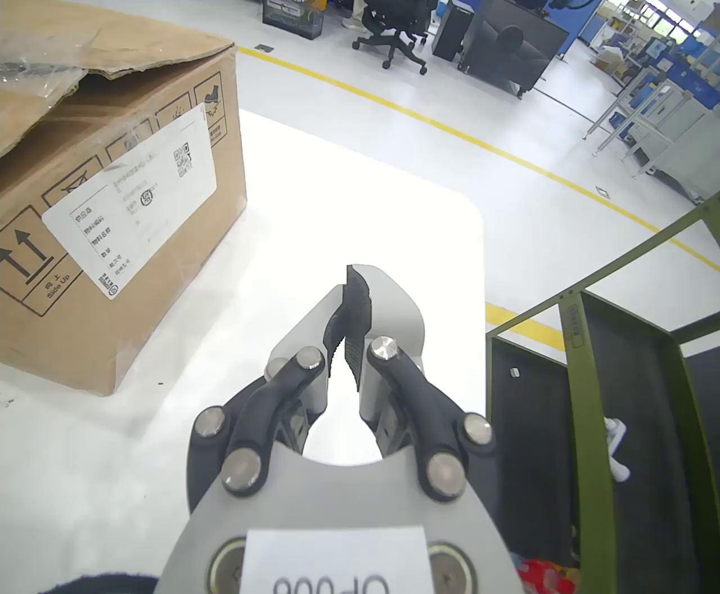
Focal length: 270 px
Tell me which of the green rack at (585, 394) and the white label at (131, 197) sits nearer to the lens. the white label
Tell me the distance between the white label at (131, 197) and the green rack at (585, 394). 74.0 centimeters
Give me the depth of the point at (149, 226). 19.4 centimeters
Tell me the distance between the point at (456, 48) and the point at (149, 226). 357.3 centimeters
